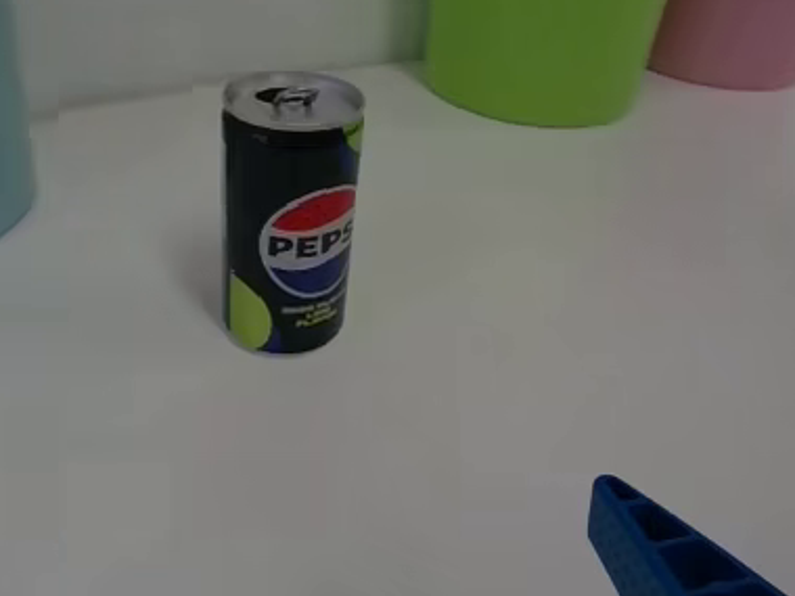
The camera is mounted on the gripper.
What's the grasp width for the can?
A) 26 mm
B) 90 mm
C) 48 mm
C
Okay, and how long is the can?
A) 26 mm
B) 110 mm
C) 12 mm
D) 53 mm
B
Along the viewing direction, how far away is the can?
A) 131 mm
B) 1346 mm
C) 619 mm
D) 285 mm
D
